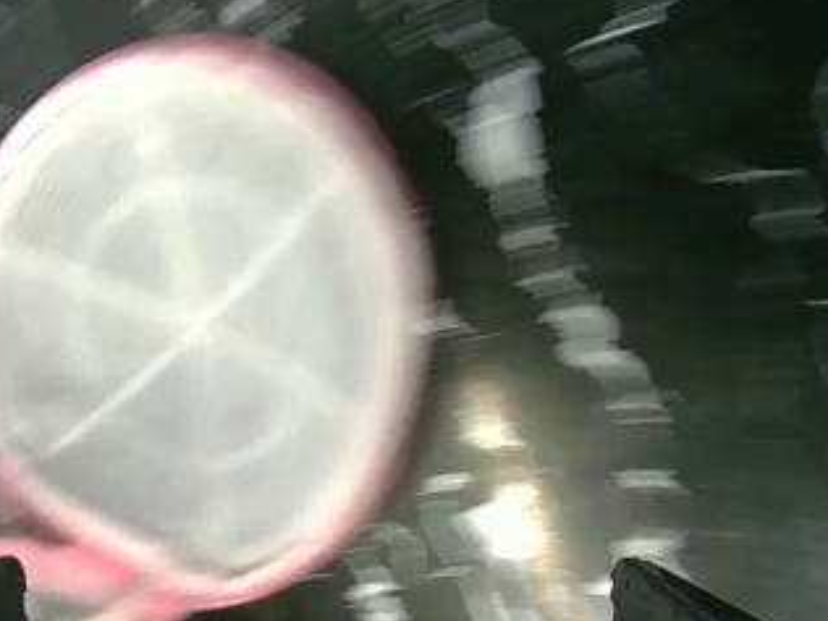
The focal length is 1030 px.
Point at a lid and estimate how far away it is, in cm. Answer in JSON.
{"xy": [192, 273], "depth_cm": 31.7}
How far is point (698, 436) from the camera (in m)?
0.263
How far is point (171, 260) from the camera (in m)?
0.319
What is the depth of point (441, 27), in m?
0.265
